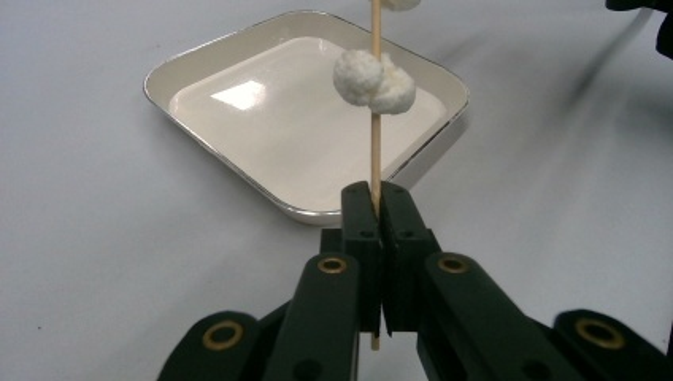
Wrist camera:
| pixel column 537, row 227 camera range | 17.2 centimeters |
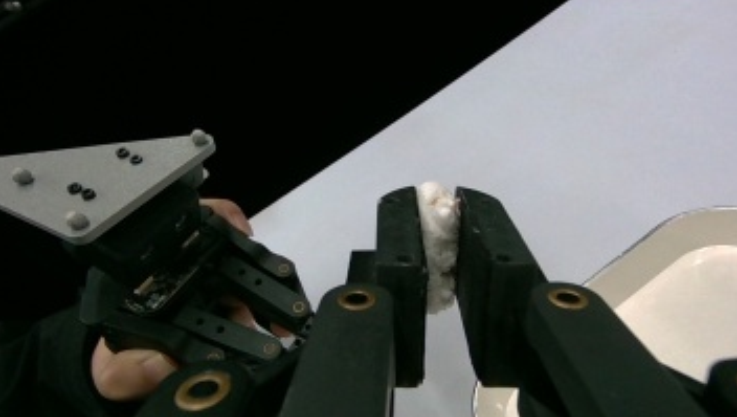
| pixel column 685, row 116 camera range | 27.1 centimeters |
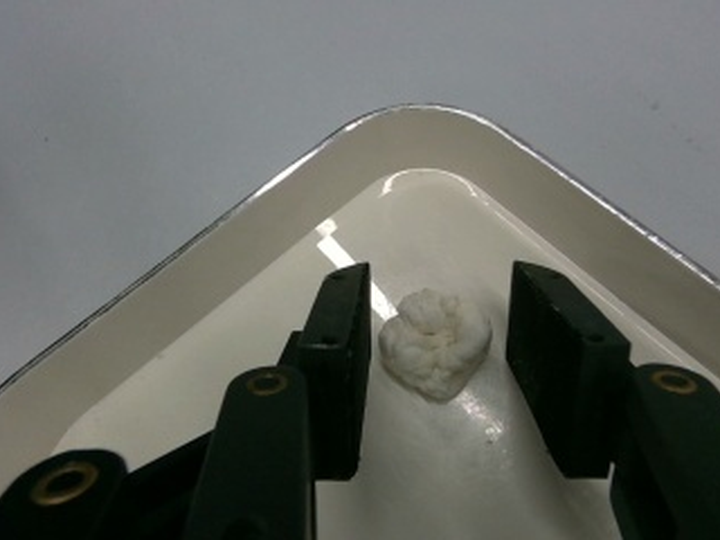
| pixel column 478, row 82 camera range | 15.2 centimeters |
